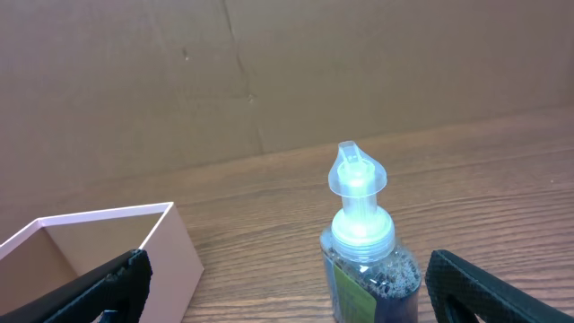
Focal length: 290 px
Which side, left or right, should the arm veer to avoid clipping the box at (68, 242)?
Right
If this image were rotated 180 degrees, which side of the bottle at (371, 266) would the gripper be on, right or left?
Right
